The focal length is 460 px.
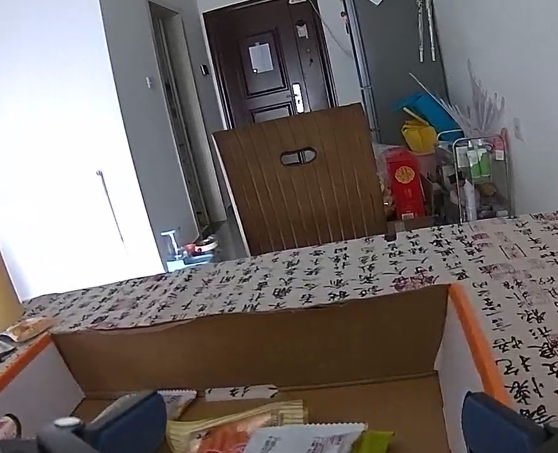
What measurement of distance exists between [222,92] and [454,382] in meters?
4.771

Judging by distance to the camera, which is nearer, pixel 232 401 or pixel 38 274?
pixel 232 401

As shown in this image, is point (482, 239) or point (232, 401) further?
point (482, 239)

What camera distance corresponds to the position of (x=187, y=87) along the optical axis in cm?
396.9

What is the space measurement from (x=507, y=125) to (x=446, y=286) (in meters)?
1.819

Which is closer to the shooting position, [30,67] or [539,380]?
[539,380]

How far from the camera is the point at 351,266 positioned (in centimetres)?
53.6

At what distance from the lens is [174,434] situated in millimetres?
268

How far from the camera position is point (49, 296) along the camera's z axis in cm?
70.8

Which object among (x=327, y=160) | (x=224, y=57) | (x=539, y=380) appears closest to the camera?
(x=539, y=380)

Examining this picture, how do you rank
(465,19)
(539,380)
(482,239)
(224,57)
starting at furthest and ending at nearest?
(224,57)
(465,19)
(482,239)
(539,380)

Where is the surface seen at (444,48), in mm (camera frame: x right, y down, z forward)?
(1018, -1166, 2617)

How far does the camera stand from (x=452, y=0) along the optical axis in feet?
7.180

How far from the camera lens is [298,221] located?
3.828ft

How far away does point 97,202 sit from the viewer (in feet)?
9.129

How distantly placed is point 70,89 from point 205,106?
1759 millimetres

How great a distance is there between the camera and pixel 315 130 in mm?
1178

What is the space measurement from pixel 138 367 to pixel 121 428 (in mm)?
264

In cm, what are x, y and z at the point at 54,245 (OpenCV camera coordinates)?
(-155.1, 8.9, 289.0)

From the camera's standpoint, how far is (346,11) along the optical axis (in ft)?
9.240

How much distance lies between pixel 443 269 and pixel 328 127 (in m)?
0.772

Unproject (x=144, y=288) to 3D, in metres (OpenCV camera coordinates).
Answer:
(-0.191, 0.084, 0.624)

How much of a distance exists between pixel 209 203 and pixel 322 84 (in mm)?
1731
